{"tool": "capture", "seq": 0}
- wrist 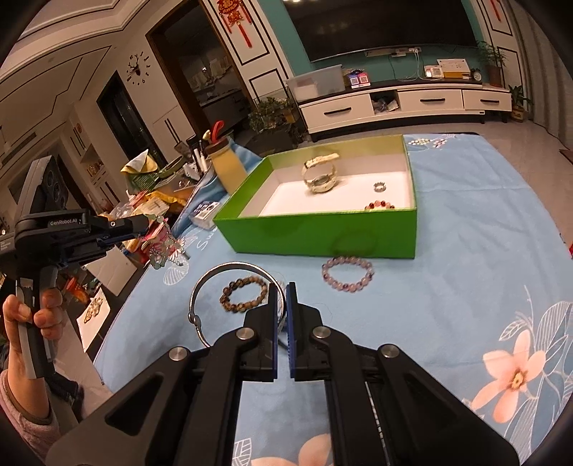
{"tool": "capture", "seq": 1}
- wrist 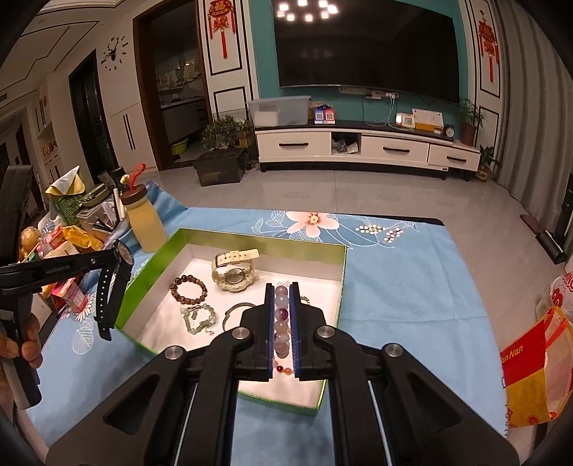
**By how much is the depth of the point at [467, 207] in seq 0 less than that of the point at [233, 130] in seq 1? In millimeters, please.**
1517 mm

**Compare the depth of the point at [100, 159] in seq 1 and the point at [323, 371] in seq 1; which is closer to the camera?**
the point at [323, 371] in seq 1

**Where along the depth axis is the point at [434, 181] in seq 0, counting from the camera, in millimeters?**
around 297 mm

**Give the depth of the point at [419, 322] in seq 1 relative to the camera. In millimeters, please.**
around 243 mm

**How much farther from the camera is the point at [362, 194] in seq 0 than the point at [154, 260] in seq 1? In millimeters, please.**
50 mm

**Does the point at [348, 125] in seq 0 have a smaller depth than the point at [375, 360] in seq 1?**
no

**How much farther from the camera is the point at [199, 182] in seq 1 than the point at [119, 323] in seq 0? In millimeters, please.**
1537 mm

